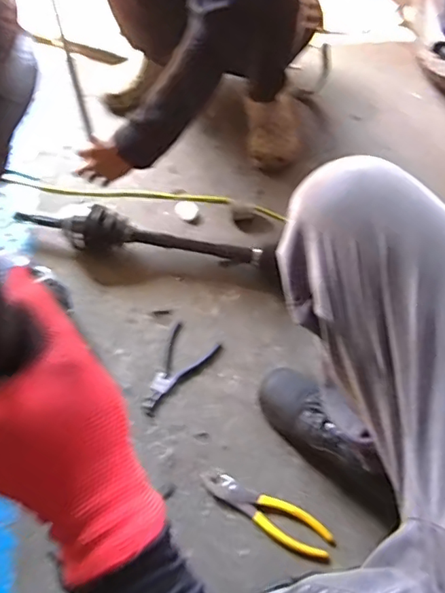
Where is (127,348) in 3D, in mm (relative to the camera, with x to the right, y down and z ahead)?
(-161, 87, 893)

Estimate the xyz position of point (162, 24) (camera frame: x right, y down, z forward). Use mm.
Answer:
(-113, -507, 995)

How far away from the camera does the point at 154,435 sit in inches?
32.56

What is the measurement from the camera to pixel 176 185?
1.117 meters

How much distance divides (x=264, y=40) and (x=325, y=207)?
1.665ft

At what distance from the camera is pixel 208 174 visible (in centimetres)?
113.0

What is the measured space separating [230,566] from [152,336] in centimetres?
37.7

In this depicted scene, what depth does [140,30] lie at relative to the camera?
1008 millimetres

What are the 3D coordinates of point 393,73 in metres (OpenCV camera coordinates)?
(0.409, -0.534, 1.288)

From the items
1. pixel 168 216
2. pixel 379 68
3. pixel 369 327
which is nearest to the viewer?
pixel 369 327

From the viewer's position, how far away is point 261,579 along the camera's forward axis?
719 mm

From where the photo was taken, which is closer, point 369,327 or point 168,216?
point 369,327

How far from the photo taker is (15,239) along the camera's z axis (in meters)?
1.003

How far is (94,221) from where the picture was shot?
0.937m

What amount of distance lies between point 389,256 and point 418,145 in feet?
2.700

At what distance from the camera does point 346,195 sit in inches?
18.57

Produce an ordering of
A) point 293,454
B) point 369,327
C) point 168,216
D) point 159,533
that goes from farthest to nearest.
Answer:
point 168,216 → point 293,454 → point 369,327 → point 159,533

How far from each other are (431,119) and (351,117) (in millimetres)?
178

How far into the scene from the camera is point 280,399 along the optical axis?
80.3cm

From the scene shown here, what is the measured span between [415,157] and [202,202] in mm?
489

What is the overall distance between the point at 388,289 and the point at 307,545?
1.468 ft

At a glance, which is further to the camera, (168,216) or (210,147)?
(210,147)

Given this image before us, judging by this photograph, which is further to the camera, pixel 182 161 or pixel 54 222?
pixel 182 161
